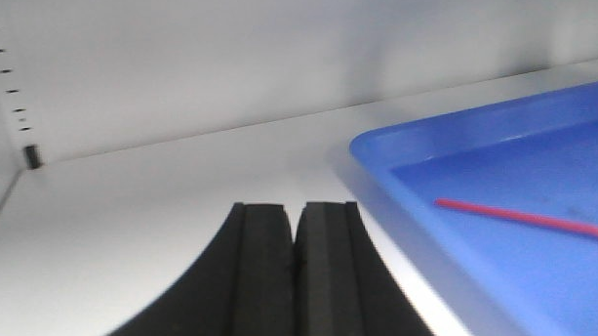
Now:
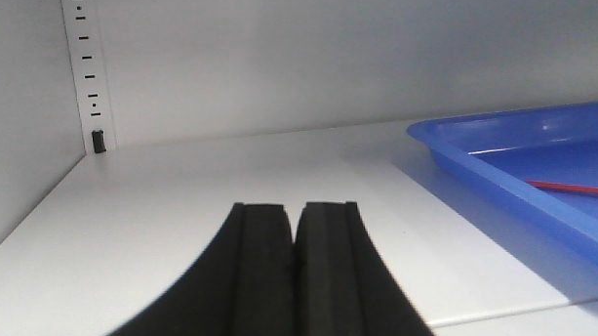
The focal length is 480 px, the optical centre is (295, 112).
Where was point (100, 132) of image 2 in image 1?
[34, 146]
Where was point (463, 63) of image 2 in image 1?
[401, 46]
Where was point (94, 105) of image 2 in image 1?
[21, 119]
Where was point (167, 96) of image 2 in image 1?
[100, 103]
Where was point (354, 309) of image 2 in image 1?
on the gripper
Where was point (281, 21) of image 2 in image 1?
[216, 17]
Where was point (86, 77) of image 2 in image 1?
[7, 92]
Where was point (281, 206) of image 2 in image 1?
on the gripper
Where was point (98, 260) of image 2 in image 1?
[46, 332]
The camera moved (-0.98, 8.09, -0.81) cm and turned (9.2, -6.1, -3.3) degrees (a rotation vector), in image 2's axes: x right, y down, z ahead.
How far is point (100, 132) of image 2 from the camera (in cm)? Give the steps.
In image 1: (34, 146)
Lens distortion: small
Corrected for the turn = (34, 146) rotated by (-9.2, 6.1, 3.3) degrees = (89, 208)
Parallax in y = 208 - 132 = 76 px
Pixels from centre = 208 - 112 = 96 px
Depth = (focal length × move down - pixels from centre × move ahead) / parallax = (480 × 8.09 - 96 × (-0.81)) / 76 = (3883.2 - (-77.76)) / 76 = 3960.96 / 76 = 52.1 cm
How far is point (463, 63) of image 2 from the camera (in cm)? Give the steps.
In image 1: (401, 46)
Lens distortion: small
Corrected for the turn = (401, 46) rotated by (-9.2, 6.1, 3.3) degrees = (457, 131)
Parallax in y = 131 - 63 = 68 px
Pixels from centre = 131 - 112 = 19 px
Depth = (focal length × move down - pixels from centre × move ahead) / parallax = (480 × 8.09 - 19 × (-0.81)) / 68 = (3883.2 - (-15.39)) / 68 = 3898.59 / 68 = 57.3 cm
